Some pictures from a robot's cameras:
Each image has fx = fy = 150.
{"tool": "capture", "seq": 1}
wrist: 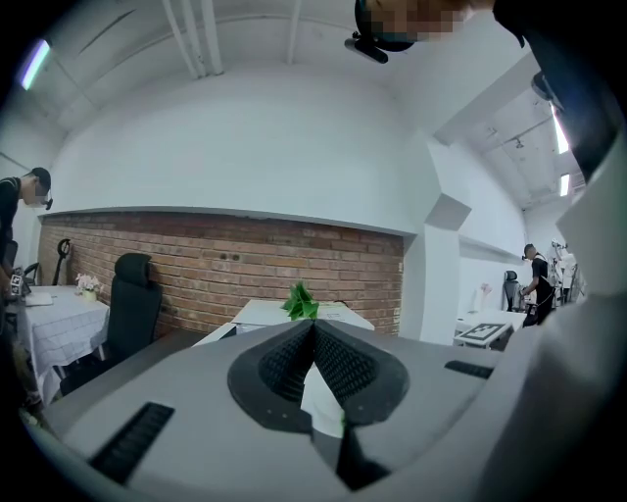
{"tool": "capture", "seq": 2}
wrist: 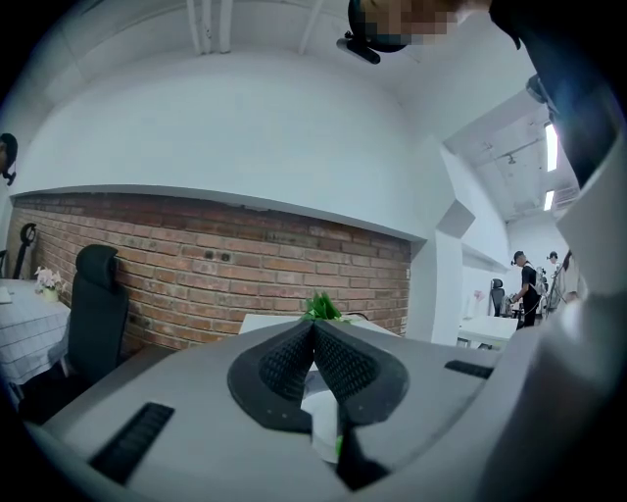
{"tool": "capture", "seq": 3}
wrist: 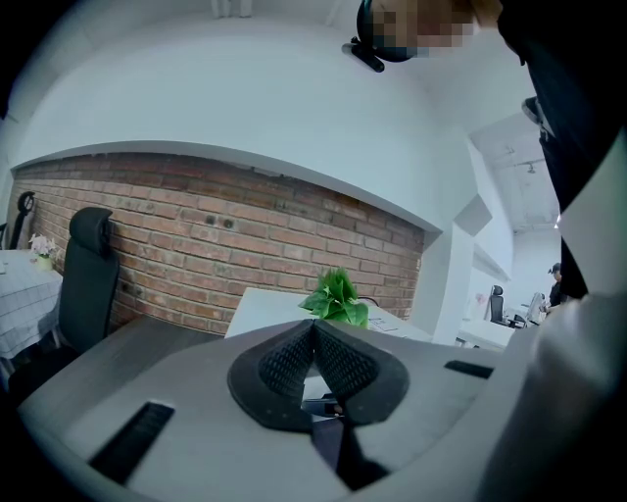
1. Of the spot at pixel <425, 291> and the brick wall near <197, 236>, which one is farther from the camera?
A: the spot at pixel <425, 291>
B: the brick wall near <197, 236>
A
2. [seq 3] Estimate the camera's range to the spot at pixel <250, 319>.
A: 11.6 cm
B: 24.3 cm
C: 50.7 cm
B
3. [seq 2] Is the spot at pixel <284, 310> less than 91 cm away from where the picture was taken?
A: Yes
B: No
A
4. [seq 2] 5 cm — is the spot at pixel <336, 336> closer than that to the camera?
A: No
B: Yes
A
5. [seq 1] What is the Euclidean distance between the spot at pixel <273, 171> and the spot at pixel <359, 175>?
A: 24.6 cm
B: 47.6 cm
B
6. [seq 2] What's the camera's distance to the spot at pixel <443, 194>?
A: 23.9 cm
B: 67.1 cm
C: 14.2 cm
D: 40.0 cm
B
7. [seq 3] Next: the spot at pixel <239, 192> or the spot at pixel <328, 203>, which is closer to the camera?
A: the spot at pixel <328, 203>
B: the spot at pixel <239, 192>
B
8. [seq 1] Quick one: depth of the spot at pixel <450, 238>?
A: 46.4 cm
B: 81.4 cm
B
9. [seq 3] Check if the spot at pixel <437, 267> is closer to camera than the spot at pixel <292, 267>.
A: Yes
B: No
B
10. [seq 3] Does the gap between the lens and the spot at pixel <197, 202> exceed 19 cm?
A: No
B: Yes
B
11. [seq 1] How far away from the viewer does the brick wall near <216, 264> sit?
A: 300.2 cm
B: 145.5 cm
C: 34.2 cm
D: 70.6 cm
D
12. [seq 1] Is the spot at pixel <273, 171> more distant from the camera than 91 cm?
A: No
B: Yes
A
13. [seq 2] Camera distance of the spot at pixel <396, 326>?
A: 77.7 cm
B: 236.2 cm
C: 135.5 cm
A
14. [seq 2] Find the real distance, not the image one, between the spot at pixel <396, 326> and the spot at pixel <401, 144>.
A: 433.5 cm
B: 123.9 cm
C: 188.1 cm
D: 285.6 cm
B
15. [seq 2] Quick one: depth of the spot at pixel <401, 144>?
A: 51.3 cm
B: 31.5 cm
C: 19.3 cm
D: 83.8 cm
D
